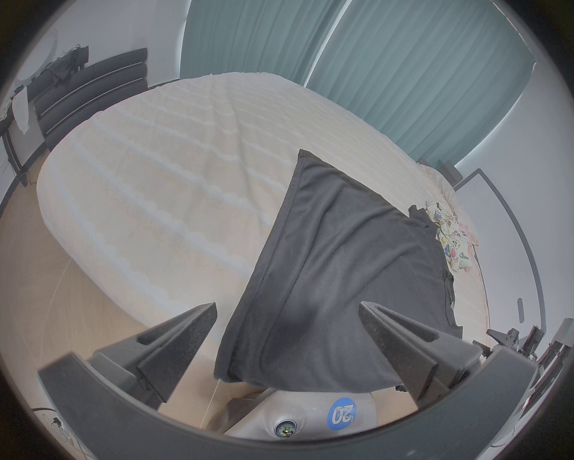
camera-to-surface at (200, 216) distance: 18.8 centimeters
Euclidean the surface at (161, 282)–the surface at (358, 203): 36.3 centimeters
depth diff the surface at (358, 203) - the surface at (354, 298): 11.6 centimeters
the surface at (161, 282) camera depth: 13.6 centimeters
